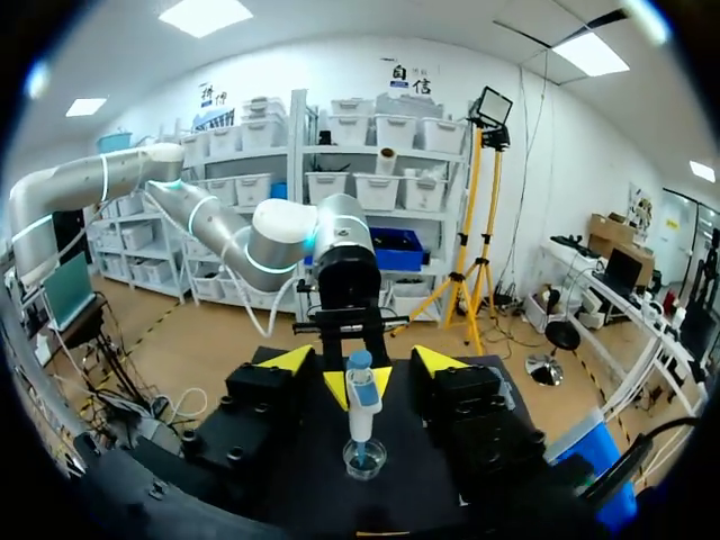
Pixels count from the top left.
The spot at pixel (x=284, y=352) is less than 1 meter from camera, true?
yes
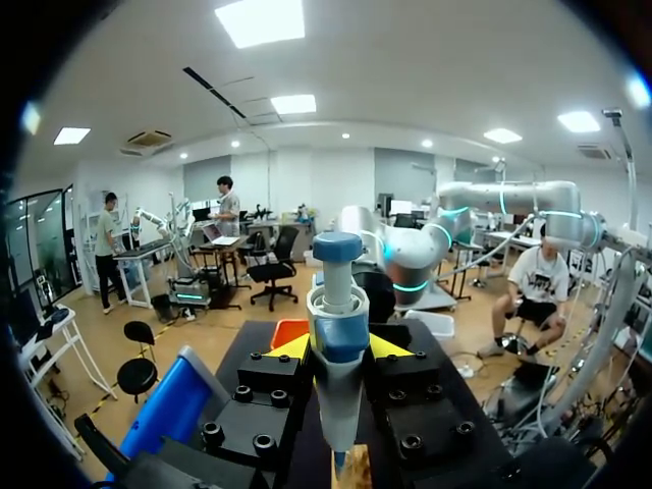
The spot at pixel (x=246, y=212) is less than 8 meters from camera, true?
yes
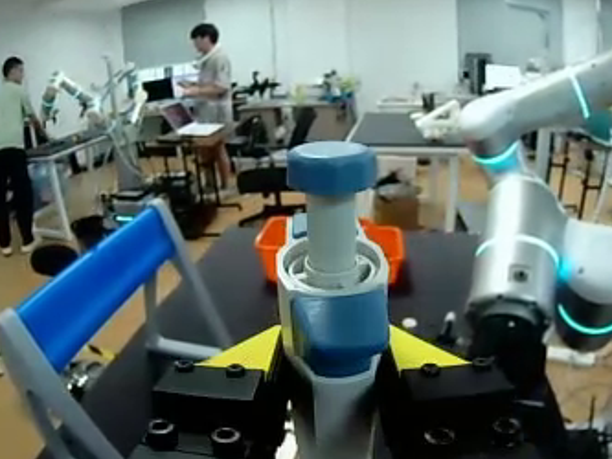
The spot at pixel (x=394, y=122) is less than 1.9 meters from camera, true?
no
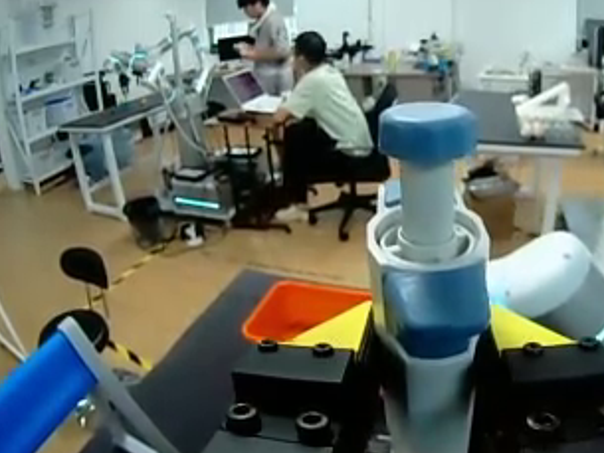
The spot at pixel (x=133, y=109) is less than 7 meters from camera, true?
yes
